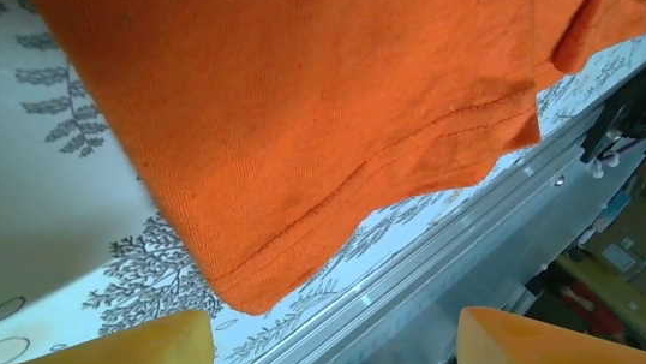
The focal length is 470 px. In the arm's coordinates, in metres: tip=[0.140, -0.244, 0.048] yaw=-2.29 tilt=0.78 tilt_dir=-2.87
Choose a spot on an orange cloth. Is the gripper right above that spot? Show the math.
Orange cloth: at (307, 48)
Spot straight below the gripper: (248, 227)
Gap right in the image ~ 0.022 m
Gap up in the image ~ 0.038 m
Image right, in the arm's axes = (cos(yaw), sin(yaw)) = (cos(-2.29), sin(-2.29)) = (-0.659, -0.752)
Image up, in the arm's axes = (-sin(yaw), cos(yaw)) = (0.752, -0.659)
Move = gap right * image right + gap up * image up = 0.022 * (-0.659, -0.752) + 0.038 * (0.752, -0.659) = (0.014, -0.042) m
Goal = tip + move = (0.140, -0.244) + (0.014, -0.042) = (0.154, -0.286) m
Length of the move = sqrt(0.014**2 + (-0.042)**2) = 0.044 m
Lined up (within 0.02 m)? 0.044 >= 0.02, so no
